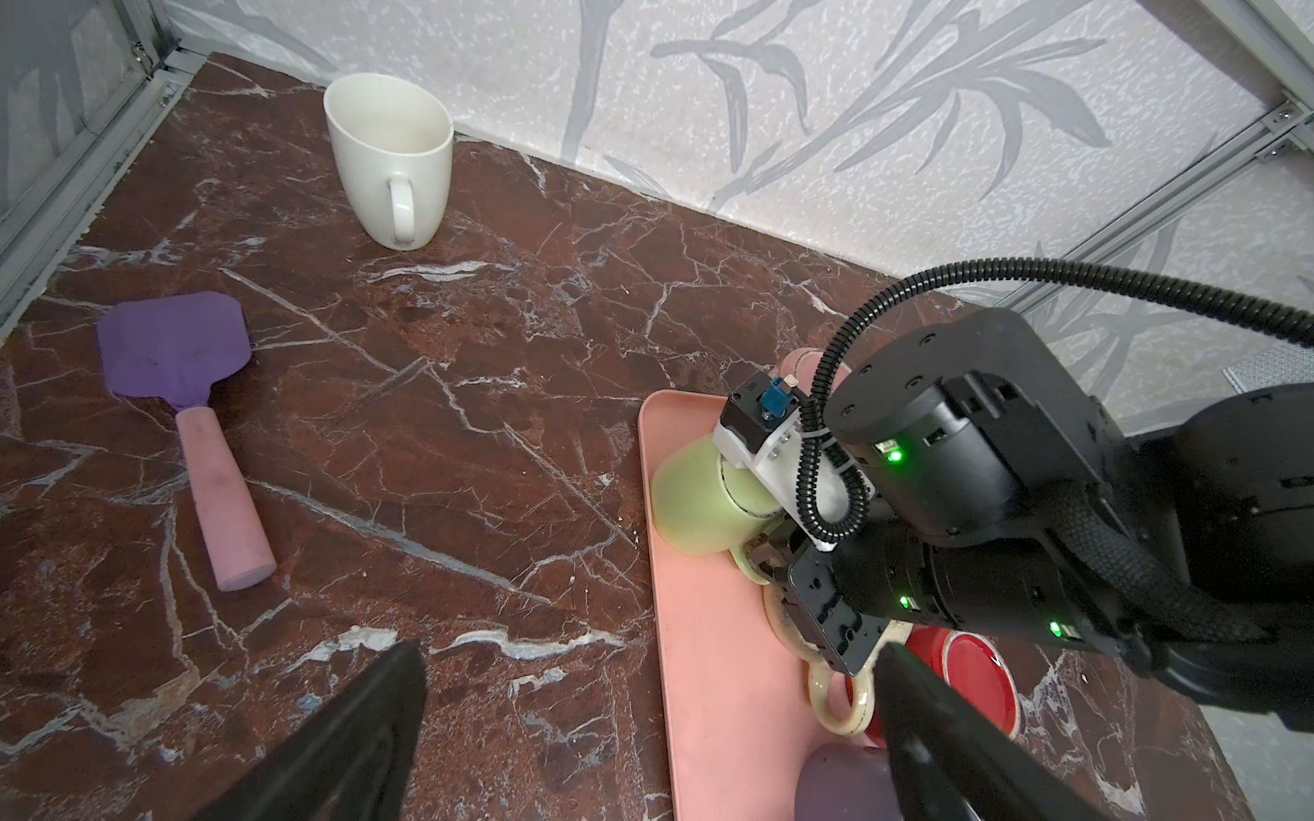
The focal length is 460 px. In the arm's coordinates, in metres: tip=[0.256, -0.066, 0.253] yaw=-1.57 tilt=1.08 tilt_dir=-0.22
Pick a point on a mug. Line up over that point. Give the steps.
Mug: at (693, 498)
Spot straight below the gripper: (499, 708)
Error right in the image ≈ 0.106 m
Error up in the image ≈ 0.120 m
Image right, in the arm's axes = (cos(yaw), sin(yaw)) = (cos(-1.57), sin(-1.57)) = (0.001, -1.000)
Image up, in the arm's axes = (-sin(yaw), cos(yaw)) = (1.000, 0.001)
Move = error right * image right + error up * image up = 0.106 * (0.001, -1.000) + 0.120 * (1.000, 0.001) = (0.120, -0.106) m
Target = tip + move = (0.256, -0.066) + (0.120, -0.106) = (0.376, -0.172) m
Distance to move = sqrt(0.120^2 + (-0.106)^2) = 0.160 m
Lined up to begin with (within 0.02 m)? 0.160 >= 0.02, so no
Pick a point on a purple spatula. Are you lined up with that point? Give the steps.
Purple spatula: at (178, 356)
Spot straight below the gripper: (499, 708)
Error right in the image ≈ -0.224 m
Error up in the image ≈ 0.173 m
Image right, in the arm's axes = (cos(yaw), sin(yaw)) = (cos(-1.57), sin(-1.57)) = (0.001, -1.000)
Image up, in the arm's axes = (-sin(yaw), cos(yaw)) = (1.000, 0.001)
Move = error right * image right + error up * image up = -0.224 * (0.001, -1.000) + 0.173 * (1.000, 0.001) = (0.173, 0.224) m
Target = tip + move = (0.256, -0.066) + (0.173, 0.224) = (0.429, 0.158) m
Distance to move = sqrt(0.173^2 + 0.224^2) = 0.283 m
Lined up (within 0.02 m)? 0.283 >= 0.02, so no
